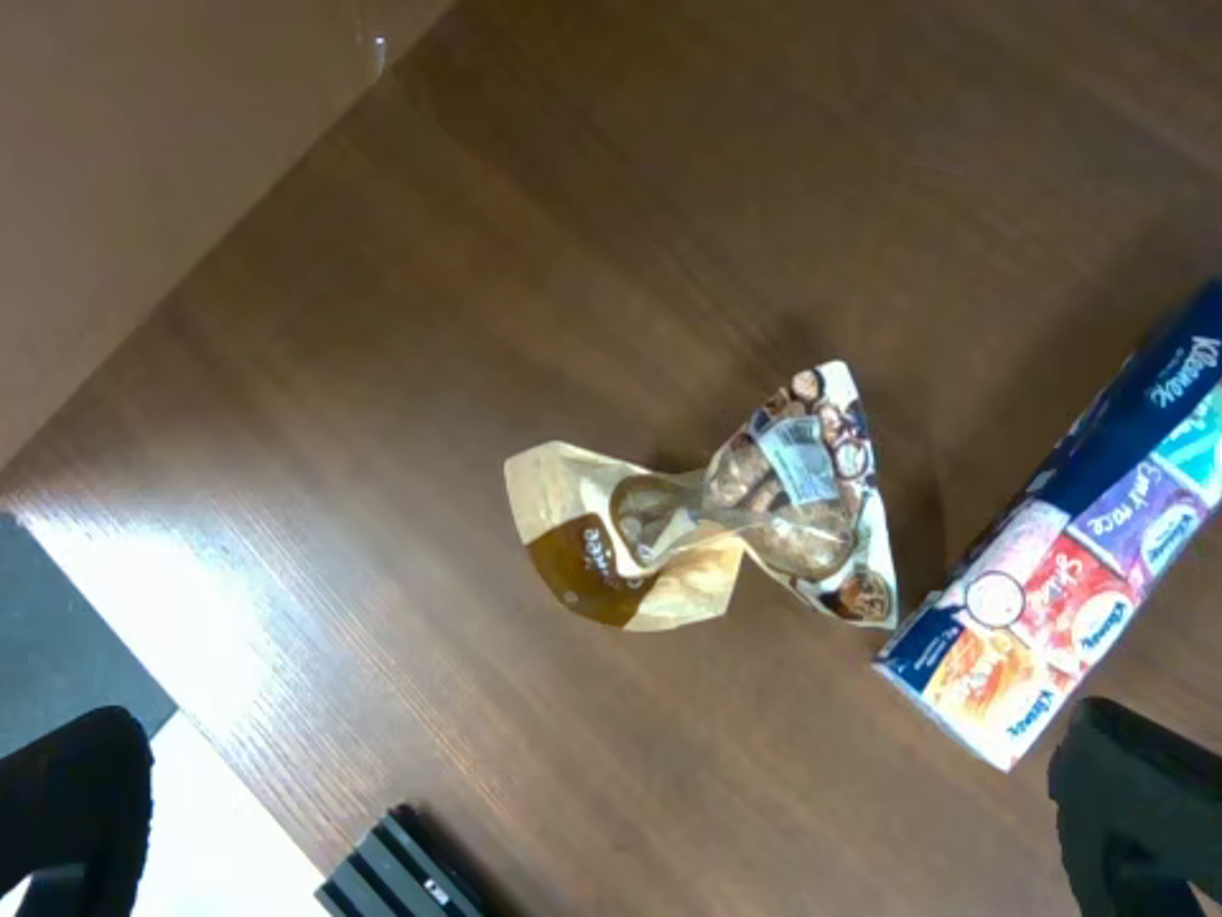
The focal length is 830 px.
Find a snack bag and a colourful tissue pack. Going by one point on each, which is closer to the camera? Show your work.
Snack bag: at (635, 536), depth ≈ 43.7 cm
Colourful tissue pack: at (1009, 635), depth ≈ 39.3 cm
Comparison: 39.3 < 43.7
Closer: colourful tissue pack
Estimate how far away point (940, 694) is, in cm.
39.5
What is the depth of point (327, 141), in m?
0.571
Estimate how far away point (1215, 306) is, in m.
0.416
